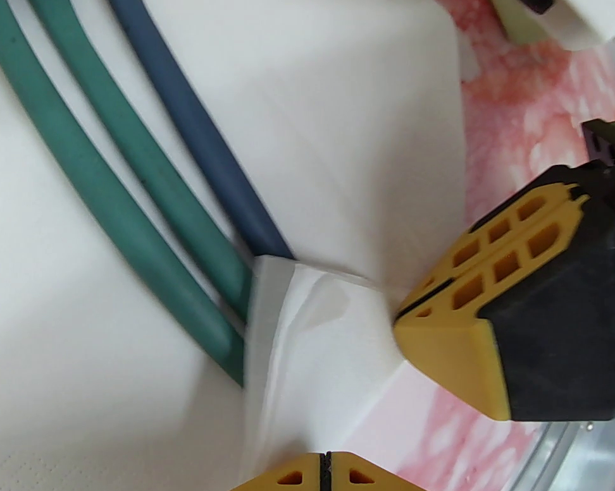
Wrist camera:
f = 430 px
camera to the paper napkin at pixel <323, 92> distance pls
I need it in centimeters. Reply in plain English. Relative to the camera, the paper napkin at pixel <323, 92> sits at a depth of 11.3 centimeters.
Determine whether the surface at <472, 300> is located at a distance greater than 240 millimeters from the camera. no
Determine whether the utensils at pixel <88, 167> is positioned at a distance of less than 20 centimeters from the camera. yes
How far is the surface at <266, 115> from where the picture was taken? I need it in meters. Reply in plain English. Along the camera's viewing axis, the surface at <266, 115> is 0.102 meters out.
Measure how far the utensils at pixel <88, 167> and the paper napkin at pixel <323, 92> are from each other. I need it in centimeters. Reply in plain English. The distance separating the utensils at pixel <88, 167> and the paper napkin at pixel <323, 92> is roughly 6.6 centimeters.
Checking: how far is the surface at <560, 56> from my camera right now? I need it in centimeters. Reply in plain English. The surface at <560, 56> lies at roughly 24.3 centimeters from the camera.
